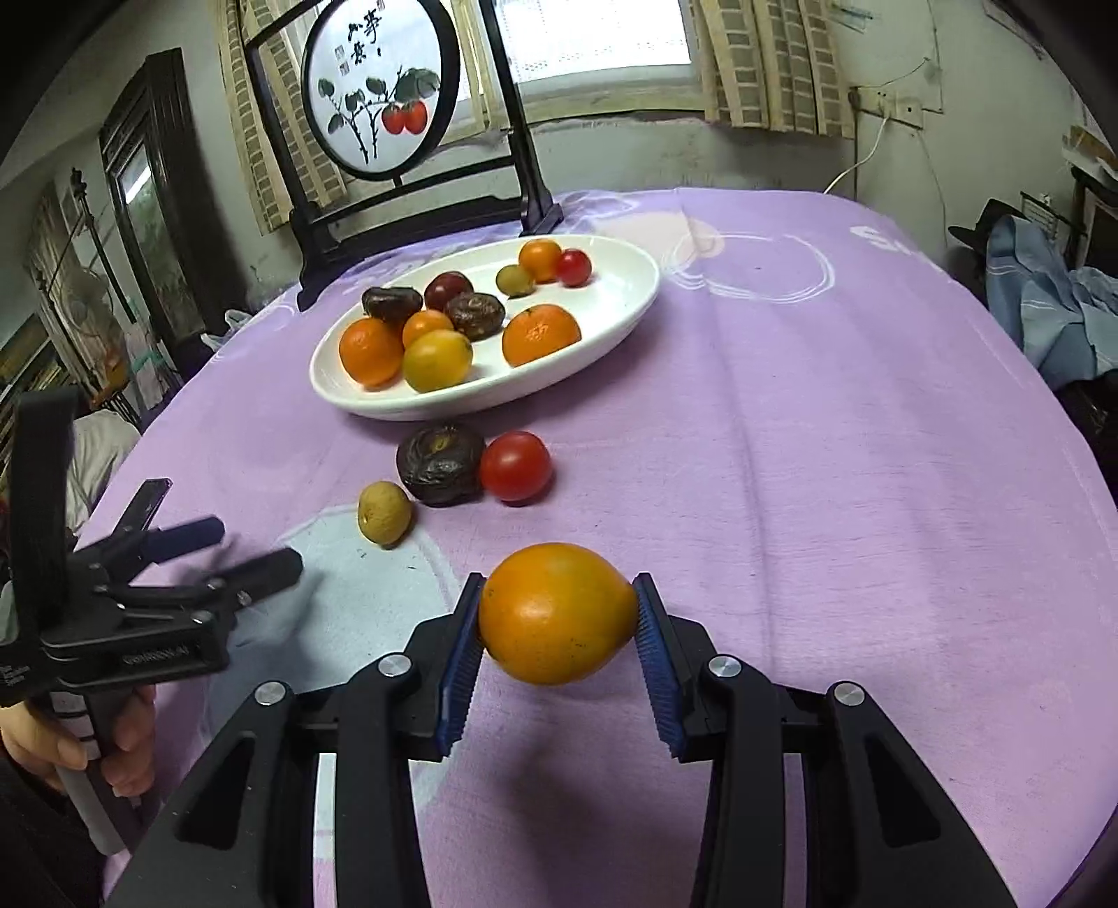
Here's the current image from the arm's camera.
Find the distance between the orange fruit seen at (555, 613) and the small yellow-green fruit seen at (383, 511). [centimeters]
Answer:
About 11.0 cm apart.
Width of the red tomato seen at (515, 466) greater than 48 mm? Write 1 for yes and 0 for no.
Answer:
0
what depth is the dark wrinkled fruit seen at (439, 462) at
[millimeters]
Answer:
186 mm, roughly.
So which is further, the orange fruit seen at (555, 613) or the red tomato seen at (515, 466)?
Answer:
My answer is the red tomato.
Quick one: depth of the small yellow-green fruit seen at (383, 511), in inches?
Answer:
6.8 in or so.
